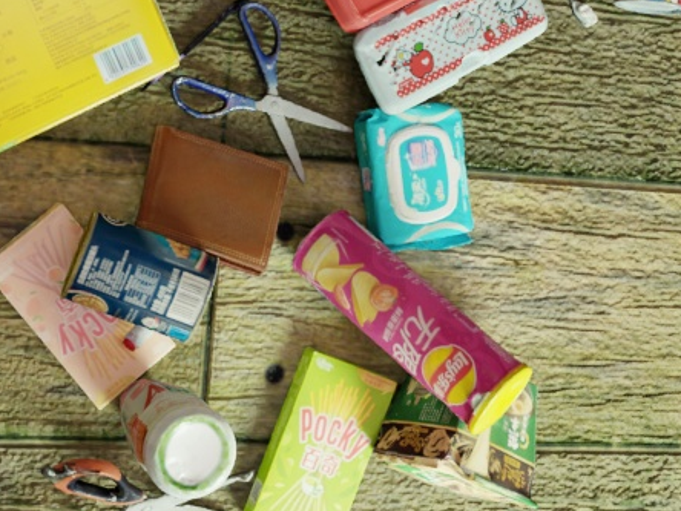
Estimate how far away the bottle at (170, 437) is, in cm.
110.8
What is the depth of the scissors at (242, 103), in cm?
122.4
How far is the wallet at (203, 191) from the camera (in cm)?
119.4
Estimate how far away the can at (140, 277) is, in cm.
113.1
